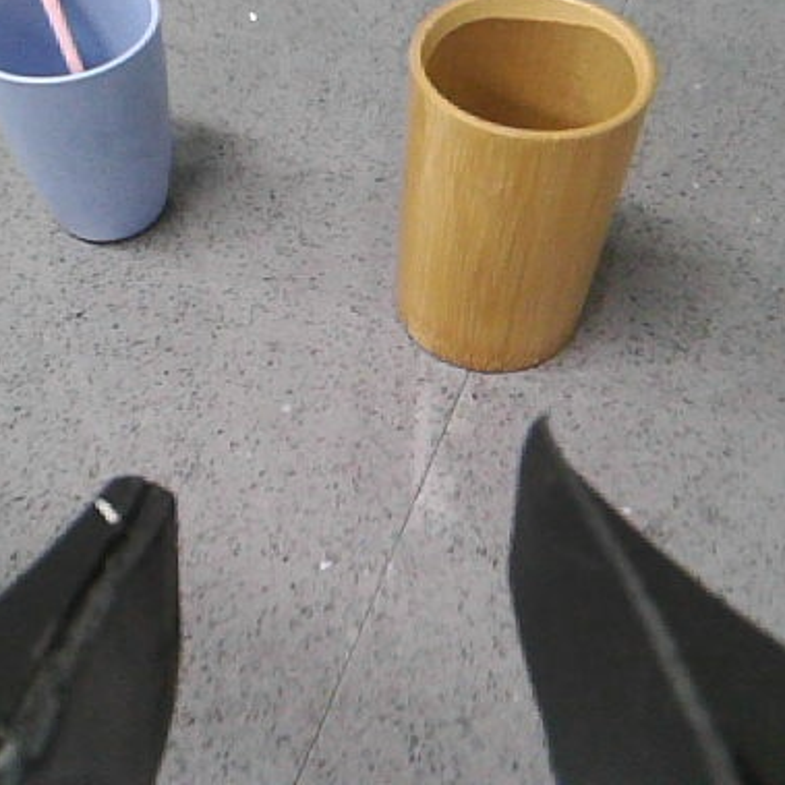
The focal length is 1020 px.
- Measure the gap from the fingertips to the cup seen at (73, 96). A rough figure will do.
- Approximately 30 cm.
